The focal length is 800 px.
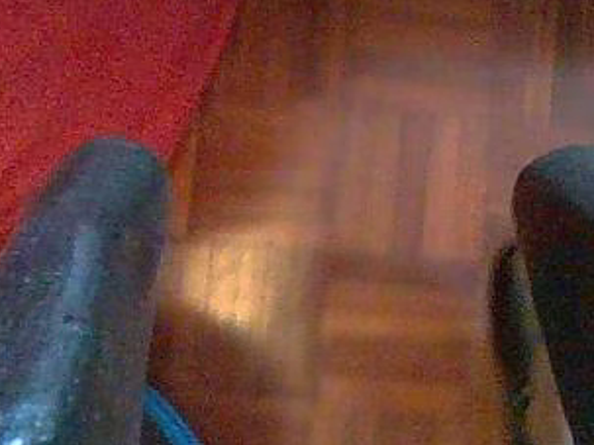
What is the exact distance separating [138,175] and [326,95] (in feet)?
1.954

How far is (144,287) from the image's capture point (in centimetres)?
8.2

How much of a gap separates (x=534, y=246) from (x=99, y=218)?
0.054 m

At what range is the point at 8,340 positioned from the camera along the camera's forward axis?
6.3cm

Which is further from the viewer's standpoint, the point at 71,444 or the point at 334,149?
the point at 334,149

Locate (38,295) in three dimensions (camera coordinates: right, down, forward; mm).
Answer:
(-21, 6, 65)

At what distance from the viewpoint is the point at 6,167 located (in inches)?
15.71

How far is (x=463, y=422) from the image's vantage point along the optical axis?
0.661 metres

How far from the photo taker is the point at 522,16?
667 mm

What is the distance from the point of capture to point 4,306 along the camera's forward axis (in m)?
0.065

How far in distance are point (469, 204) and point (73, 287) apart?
61.7 cm

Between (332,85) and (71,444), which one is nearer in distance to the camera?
(71,444)

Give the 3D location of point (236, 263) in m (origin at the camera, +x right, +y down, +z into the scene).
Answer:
(-0.053, 0.034, 0.680)

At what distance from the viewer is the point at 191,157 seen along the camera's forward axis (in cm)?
68.4

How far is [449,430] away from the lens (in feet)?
2.173

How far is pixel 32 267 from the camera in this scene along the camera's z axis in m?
0.068

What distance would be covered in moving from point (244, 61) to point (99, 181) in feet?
1.997

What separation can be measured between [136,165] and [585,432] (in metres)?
0.058

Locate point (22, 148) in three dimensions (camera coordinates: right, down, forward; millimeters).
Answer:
(-142, -39, 403)
